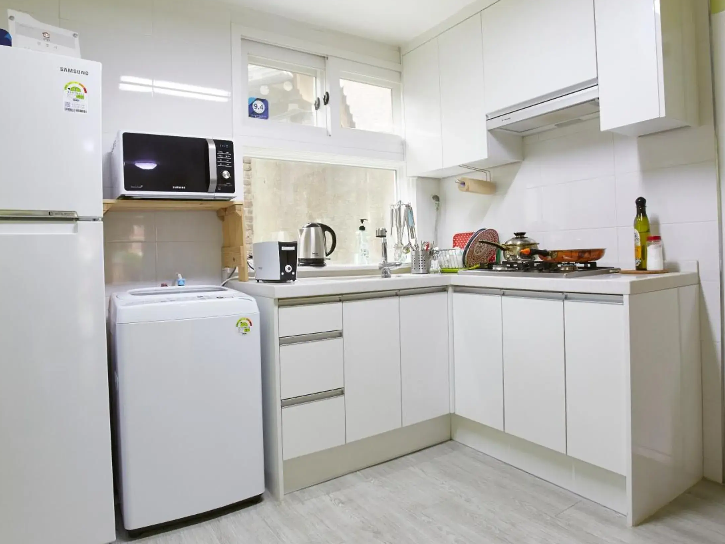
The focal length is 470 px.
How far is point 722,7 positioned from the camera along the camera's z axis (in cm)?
212

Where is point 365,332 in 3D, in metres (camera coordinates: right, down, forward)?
(0.01, 0.29, 2.27)

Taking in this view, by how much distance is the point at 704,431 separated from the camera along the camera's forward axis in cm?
225

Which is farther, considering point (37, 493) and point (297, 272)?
point (297, 272)

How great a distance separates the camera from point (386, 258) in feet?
9.86

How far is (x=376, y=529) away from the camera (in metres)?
1.85

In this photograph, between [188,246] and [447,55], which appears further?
[447,55]

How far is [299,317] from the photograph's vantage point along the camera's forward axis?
2066 mm

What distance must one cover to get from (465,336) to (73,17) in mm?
2475

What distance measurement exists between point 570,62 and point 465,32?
0.76m

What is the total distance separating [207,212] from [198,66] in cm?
78

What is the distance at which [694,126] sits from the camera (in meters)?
2.18

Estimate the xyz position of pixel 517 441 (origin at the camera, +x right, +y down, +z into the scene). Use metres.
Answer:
(0.74, 0.81, 2.37)

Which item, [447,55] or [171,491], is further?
[447,55]

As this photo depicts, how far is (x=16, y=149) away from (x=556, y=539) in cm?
229

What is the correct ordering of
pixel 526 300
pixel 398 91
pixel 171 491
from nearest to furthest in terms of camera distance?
pixel 171 491 → pixel 526 300 → pixel 398 91

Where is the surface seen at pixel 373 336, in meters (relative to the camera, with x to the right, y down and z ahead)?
(0.05, 0.31, 2.30)

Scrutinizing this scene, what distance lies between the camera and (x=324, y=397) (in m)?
2.15

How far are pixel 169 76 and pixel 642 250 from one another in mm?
2463

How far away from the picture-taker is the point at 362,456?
2360 mm

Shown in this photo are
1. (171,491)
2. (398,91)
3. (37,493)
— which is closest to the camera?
(37,493)

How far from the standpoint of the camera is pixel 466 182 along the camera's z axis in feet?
9.51

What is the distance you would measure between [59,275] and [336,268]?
163 cm
